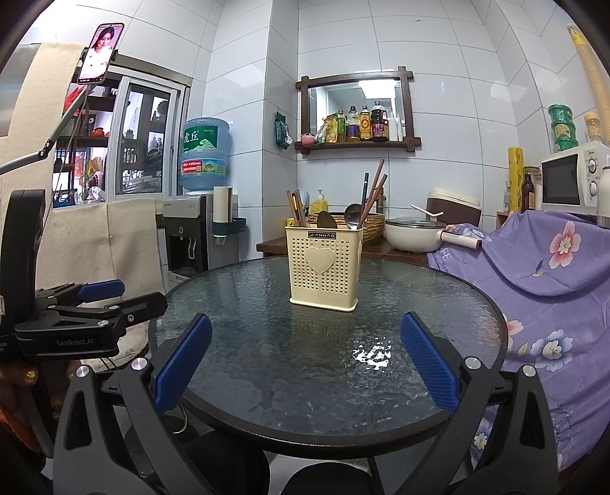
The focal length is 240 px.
[request] From this vantage point, how far off is the spot at (x=373, y=282)? [inches]
[reply] approximately 23.0 inches
[request] The spot at (x=123, y=130) is further than the spot at (x=327, y=274) by how much? [inches]
[reply] approximately 16.3 inches
[request] If I drew a straight line from the spot at (x=123, y=130) to the spot at (x=463, y=111), how long would it be? [inches]
[reply] approximately 75.4 inches
[request] Check whether the distance from the camera to the spot at (x=463, y=111) is below 90 inches. Answer yes or no.
[reply] yes
